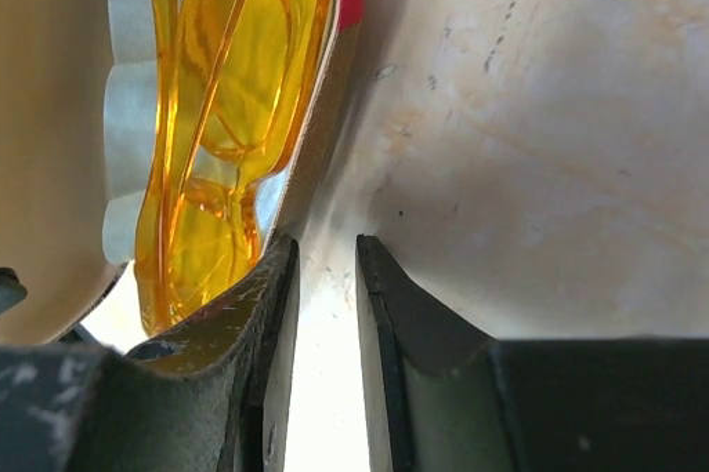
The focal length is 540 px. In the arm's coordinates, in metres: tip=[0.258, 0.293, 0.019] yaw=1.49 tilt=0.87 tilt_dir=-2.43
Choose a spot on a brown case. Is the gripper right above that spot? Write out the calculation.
Brown case: at (17, 36)
Spot straight below the gripper: (351, 234)
Gap right in the picture ≈ -0.041 m
Gap up in the picture ≈ 0.056 m
Picture right, in the arm's axes = (cos(yaw), sin(yaw)) = (cos(1.49), sin(1.49)) = (0.081, 0.997)
Picture up, in the arm's axes = (-sin(yaw), cos(yaw)) = (-0.997, 0.081)
Move = gap right · picture right + gap up · picture up = -0.041 · (0.081, 0.997) + 0.056 · (-0.997, 0.081) = (-0.059, -0.036) m
Target = tip + move = (0.258, 0.293) + (-0.059, -0.036) = (0.199, 0.257) m
Distance to move = √((-0.059)² + (-0.036)²) = 0.069 m
Lined up (within 0.02 m)? 0.069 ≥ 0.02, so no
